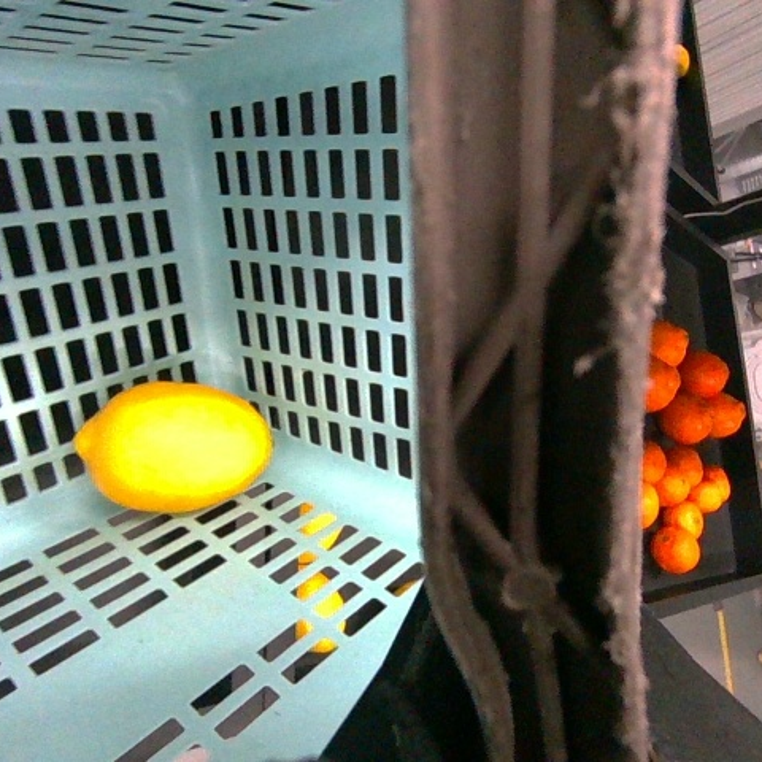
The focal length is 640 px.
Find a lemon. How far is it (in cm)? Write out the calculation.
Pixel: (169, 448)
Endpoints: (173, 383), (173, 511)
Size in the image = 511 - 383 = 128 px
Real size ~ 6.0 cm
Distance = focal length * real size / size in the image = 640 * 6.0 / 128 = 30.0 cm
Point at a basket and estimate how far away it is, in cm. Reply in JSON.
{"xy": [172, 178], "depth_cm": 30.9}
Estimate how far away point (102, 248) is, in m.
0.291
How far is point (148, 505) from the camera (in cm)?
27.6
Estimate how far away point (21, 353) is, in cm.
27.8
